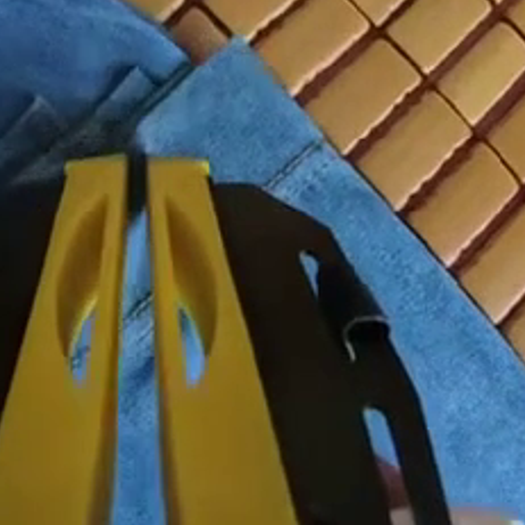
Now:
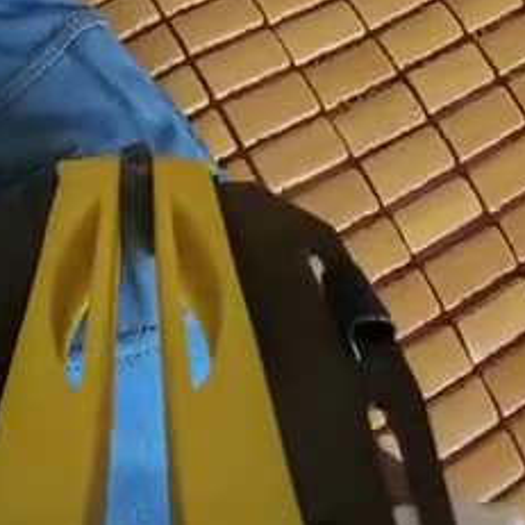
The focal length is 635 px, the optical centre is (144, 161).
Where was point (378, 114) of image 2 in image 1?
out of view
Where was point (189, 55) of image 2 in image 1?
out of view
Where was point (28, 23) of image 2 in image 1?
out of view
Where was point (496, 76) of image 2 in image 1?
out of view
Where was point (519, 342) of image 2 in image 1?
out of view
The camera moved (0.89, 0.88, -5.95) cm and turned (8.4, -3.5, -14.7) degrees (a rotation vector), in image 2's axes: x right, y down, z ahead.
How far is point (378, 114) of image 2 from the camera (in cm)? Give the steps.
Same point in image 1: out of view, so can't triangulate
Estimated depth ≈ 28.4 cm
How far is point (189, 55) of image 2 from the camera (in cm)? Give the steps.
Same point in image 1: out of view, so can't triangulate
Estimated depth ≈ 30.6 cm
